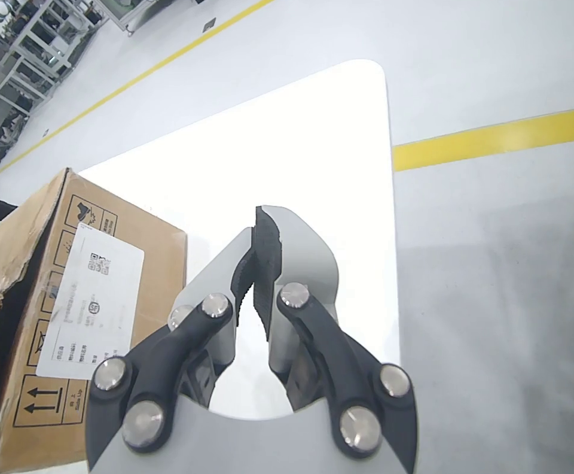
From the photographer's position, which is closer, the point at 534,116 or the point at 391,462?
the point at 391,462

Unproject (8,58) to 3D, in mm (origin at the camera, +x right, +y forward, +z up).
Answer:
(-3993, 3453, 2575)

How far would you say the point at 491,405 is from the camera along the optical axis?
2.060ft

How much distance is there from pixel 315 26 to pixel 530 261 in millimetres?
1441

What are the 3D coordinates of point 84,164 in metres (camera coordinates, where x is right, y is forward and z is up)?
(-1.676, 2.179, 0.593)

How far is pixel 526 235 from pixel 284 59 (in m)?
1.33

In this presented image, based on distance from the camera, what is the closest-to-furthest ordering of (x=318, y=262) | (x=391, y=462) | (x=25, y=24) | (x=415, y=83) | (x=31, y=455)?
(x=391, y=462) < (x=318, y=262) < (x=31, y=455) < (x=415, y=83) < (x=25, y=24)

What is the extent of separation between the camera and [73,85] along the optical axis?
3.30 meters

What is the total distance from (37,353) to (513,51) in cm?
136.3

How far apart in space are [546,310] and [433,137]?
22.21 inches

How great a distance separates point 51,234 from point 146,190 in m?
0.27

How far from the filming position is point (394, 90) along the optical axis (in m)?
1.07

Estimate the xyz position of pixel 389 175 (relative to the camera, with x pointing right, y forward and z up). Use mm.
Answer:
(93, 270, 57)

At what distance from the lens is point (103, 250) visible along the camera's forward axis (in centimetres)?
25.2

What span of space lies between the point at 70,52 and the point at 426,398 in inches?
215.18

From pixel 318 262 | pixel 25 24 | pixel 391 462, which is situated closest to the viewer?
pixel 391 462

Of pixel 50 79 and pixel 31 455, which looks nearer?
pixel 31 455

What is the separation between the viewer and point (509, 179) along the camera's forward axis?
2.574 feet

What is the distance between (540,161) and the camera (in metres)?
0.77

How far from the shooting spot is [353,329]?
23.7 cm

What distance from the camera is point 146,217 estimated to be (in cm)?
30.9

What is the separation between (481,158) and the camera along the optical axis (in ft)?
2.75

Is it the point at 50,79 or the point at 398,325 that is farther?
the point at 50,79
